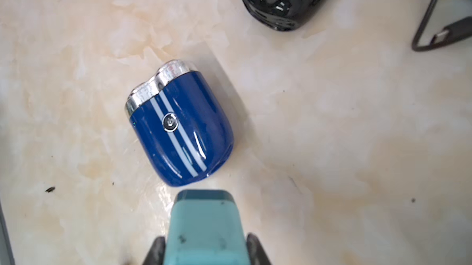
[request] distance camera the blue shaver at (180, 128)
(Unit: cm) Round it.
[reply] Looks like 16 cm.
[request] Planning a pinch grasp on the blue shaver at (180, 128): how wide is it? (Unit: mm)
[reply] 54 mm wide.
